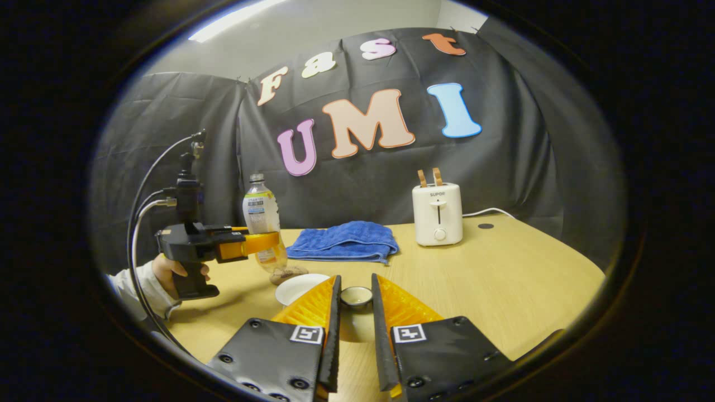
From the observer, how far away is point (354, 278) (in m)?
0.340

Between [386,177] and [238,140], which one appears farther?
[238,140]

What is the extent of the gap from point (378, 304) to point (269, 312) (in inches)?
9.71

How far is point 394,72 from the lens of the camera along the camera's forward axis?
0.642 metres

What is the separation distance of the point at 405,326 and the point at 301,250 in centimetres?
48.0

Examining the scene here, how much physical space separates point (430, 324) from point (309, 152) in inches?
37.64

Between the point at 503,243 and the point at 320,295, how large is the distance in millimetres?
461

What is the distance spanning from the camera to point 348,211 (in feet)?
2.848

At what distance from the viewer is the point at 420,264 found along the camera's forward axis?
1.173ft

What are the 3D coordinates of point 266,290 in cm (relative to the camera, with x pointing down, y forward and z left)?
(20.1, 30.1, 19.7)

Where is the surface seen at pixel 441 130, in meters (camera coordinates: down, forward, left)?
(-0.354, 0.633, -0.339)

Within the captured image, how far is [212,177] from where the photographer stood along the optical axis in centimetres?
88.4

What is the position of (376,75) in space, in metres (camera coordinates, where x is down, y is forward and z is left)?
(-0.758, 0.680, -0.085)

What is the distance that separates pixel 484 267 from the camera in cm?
27.0

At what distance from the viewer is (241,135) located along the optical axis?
39.52 inches

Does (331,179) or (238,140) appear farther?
(238,140)

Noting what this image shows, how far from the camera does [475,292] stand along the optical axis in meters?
0.206

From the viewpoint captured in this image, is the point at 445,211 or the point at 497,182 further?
the point at 497,182

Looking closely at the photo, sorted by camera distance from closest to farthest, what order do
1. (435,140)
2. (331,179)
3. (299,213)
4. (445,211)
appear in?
(445,211) → (435,140) → (331,179) → (299,213)

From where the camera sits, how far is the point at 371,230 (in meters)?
0.547

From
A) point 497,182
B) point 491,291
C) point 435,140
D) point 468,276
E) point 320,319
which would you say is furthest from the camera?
point 435,140

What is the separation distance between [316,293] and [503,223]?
0.640 metres

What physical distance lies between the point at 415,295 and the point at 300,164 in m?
0.895
